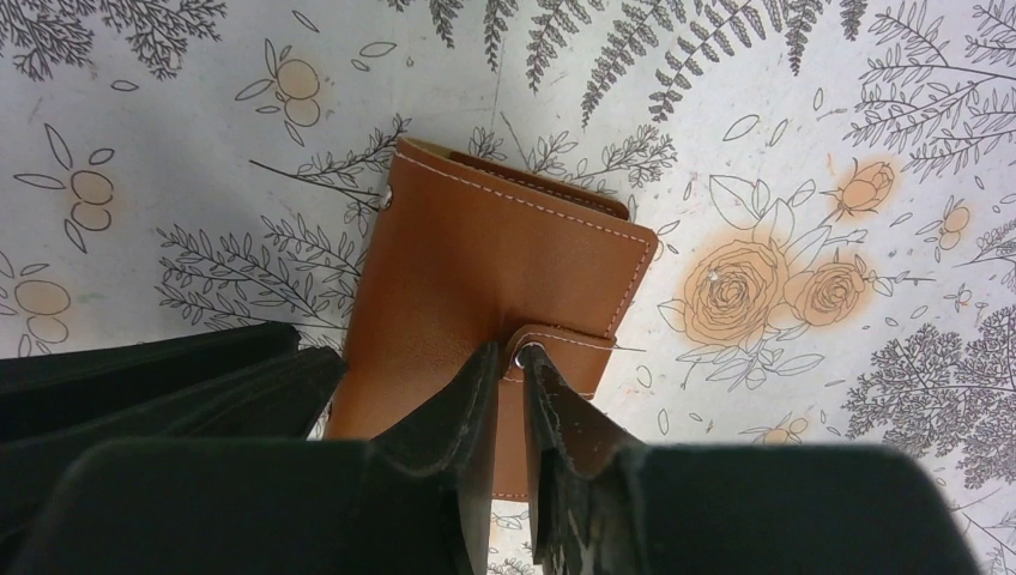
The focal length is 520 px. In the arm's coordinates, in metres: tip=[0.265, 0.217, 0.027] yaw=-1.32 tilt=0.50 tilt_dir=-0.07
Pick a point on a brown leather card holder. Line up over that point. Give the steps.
Brown leather card holder: pixel (509, 256)
Spot straight below the gripper: (509, 353)
Gap right in the picture ≈ 0.001 m
Gap up in the picture ≈ 0.029 m
Picture right, in the arm's axes = (cos(yaw), sin(yaw)) = (cos(-1.32), sin(-1.32)) = (0.248, -0.969)
Picture up, in the arm's axes = (-sin(yaw), cos(yaw)) = (0.969, 0.248)
Move = gap right × picture right + gap up × picture up = 0.001 × (0.248, -0.969) + 0.029 × (0.969, 0.248) = (0.028, 0.006) m
New position = tip + move = (0.265, 0.217) + (0.028, 0.006) = (0.293, 0.223) m
Length of the move = √(0.028² + 0.006²) = 0.029 m
Lined up to begin with (within 0.02 m)? 0.029 ≥ 0.02, so no
